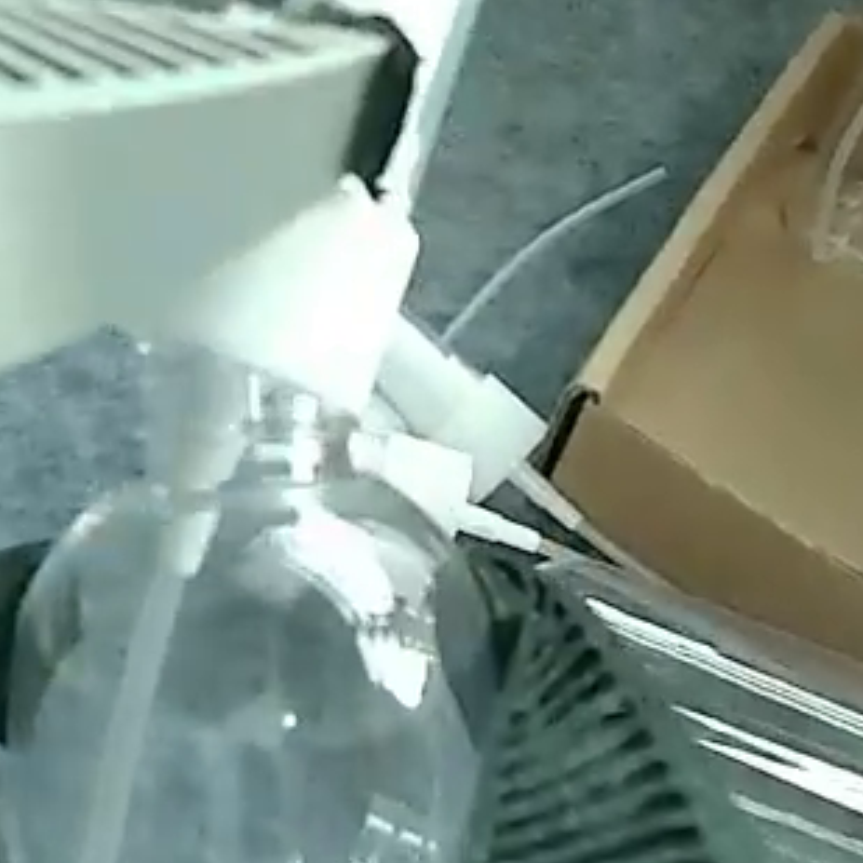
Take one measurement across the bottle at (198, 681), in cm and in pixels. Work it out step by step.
Physical span ≈ 3.8 cm
Endpoints: (15, 659), (478, 715)
Apparent span = √((478 - 15)² + (715 - 659)²) = 466 px
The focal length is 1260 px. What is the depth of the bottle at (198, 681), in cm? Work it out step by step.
Depth = focal length · physical span / apparent span = 1260 · 3.8 / 466 = 10.3 cm
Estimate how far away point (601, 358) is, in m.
0.249
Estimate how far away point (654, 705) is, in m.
0.095
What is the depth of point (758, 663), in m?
0.254
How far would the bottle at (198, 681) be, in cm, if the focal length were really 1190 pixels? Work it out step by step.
Depth = focal length · physical span / apparent span = 1190 · 3.8 / 466 = 9.7 cm
